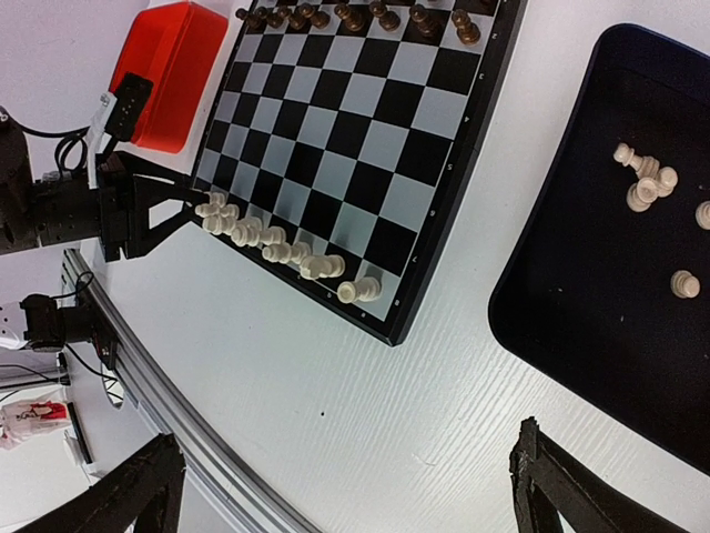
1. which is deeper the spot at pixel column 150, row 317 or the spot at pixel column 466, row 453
the spot at pixel column 150, row 317
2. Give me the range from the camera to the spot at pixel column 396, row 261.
about 25.2 centimetres
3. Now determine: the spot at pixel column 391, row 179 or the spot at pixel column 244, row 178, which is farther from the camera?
the spot at pixel column 244, row 178
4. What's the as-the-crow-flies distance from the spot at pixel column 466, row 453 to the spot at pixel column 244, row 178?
about 29.2 centimetres
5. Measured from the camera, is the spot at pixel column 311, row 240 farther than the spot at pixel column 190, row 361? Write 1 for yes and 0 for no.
0
